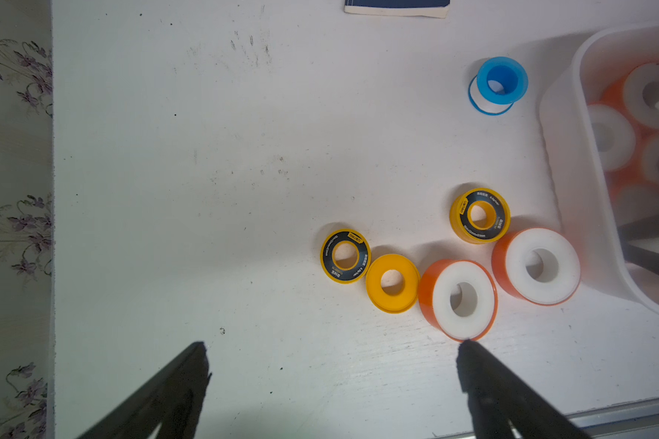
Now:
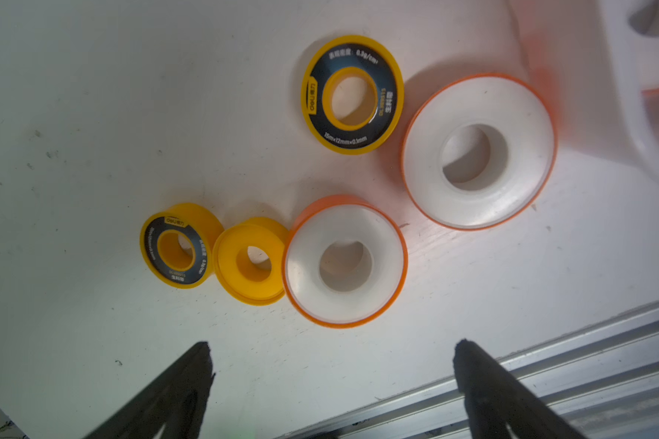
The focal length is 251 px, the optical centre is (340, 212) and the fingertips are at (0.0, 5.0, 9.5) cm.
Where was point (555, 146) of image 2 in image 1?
[581, 274]
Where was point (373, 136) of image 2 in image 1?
[488, 236]
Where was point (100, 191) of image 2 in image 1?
[299, 203]
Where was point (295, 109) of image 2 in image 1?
[443, 208]
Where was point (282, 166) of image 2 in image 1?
[424, 233]
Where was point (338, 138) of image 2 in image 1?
[470, 230]
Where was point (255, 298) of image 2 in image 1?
[383, 306]
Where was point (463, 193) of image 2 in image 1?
[534, 281]
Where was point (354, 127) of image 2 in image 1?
[479, 228]
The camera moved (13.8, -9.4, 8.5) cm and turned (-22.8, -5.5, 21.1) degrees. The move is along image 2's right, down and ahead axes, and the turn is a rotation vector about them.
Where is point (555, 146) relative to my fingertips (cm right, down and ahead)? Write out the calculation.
Match in image 1: (581, 274)
Lens distortion: small, but non-square pixels can throw off triangulation
Estimated depth: about 11.6 cm
Right of the camera: about 10.0 cm
Down from the camera: about -2.9 cm
Offset = (right, down, depth) - fingertips = (10.0, -2.9, 11.6) - (0.0, 5.0, 9.5) = (10.0, -7.9, 2.1) cm
Between the fingers? no
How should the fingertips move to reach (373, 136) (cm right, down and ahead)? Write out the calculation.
Match in image 1: (488, 236)
Lens distortion: small
Without the rotation = (488, 236) rotated by (22.8, 5.5, -21.1) degrees = (517, 63)
Shift in x = 517 - 373 = 144 px
Pixels from centre = 517 - 340 = 177 px
Depth = (focal length * move right - pixels from centre * move ahead) / shift = (251 * 13.8 - 177 * 8.5) / 144 = (3463.8 - 1504.5) / 144 = 1959.3 / 144 = 13.6 cm
Right of the camera: about 1.7 cm
Down from the camera: about -3.9 cm
Offset = (right, down, depth) - fingertips = (1.7, -3.9, 13.6) - (0.0, 5.0, 9.5) = (1.7, -8.9, 4.1) cm
Between the fingers? no
